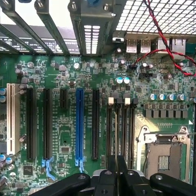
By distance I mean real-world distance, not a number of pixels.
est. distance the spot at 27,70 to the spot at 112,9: 147 millimetres
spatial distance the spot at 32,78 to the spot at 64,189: 163 millimetres
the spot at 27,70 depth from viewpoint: 209 millimetres
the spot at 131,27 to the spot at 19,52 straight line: 140 millimetres
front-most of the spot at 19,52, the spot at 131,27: The spot at 131,27
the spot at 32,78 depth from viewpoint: 209 millimetres
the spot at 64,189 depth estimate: 79 millimetres
